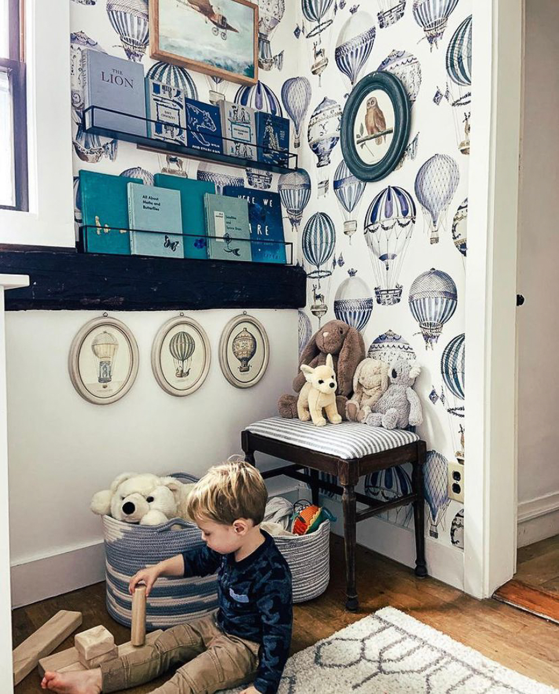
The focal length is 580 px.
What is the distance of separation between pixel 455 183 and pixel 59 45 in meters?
1.36

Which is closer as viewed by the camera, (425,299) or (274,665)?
(274,665)

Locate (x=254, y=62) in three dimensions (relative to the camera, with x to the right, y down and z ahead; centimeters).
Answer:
(-10, -115, 234)

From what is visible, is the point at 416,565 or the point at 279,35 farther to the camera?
the point at 279,35

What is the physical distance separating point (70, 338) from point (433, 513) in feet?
4.53

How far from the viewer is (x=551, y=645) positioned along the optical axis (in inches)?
62.9

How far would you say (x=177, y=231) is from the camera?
212 cm

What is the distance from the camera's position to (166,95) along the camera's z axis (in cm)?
212

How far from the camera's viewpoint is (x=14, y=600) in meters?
1.81

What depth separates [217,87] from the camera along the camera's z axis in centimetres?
228

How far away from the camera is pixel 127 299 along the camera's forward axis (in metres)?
2.00

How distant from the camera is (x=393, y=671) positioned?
4.83 feet

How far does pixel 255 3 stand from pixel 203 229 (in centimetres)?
98

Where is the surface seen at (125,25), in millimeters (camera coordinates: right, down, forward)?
(-541, -1128, 2041)

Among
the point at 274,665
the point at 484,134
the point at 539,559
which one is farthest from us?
the point at 539,559

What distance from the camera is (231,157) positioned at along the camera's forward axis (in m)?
2.27

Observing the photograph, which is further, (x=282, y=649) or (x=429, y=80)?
(x=429, y=80)

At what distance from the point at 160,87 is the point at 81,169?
44 centimetres

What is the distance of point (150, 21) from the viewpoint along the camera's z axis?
2.08 meters

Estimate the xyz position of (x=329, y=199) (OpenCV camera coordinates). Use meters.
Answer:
(0.20, -0.61, 2.38)

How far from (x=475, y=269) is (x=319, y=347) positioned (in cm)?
67

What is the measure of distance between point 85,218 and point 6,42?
0.61 meters

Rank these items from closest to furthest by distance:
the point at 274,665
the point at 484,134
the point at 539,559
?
1. the point at 274,665
2. the point at 484,134
3. the point at 539,559
